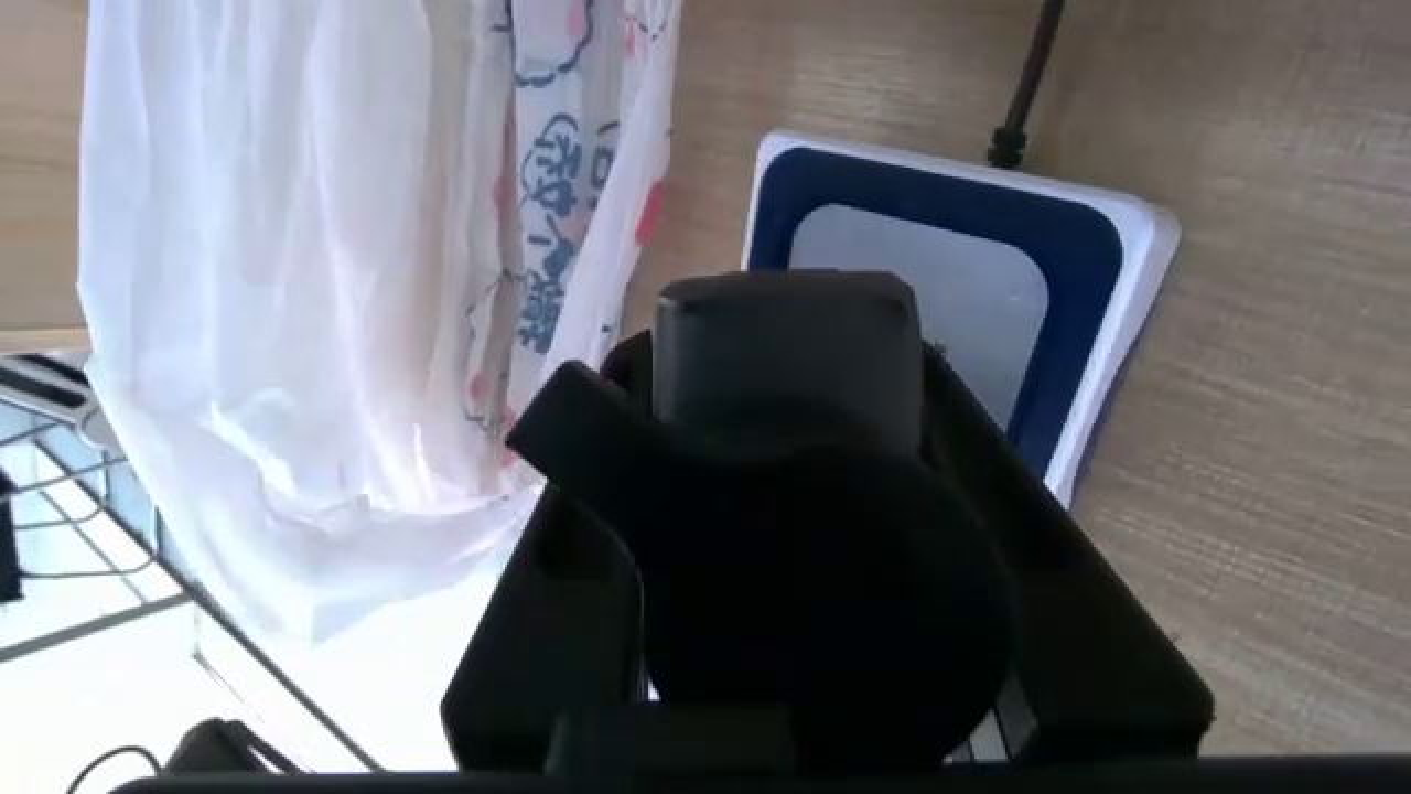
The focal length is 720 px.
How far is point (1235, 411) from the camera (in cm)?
18.9
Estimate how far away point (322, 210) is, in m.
0.312
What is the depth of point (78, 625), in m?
2.430
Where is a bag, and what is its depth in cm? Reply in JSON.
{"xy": [375, 164], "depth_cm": 31.9}
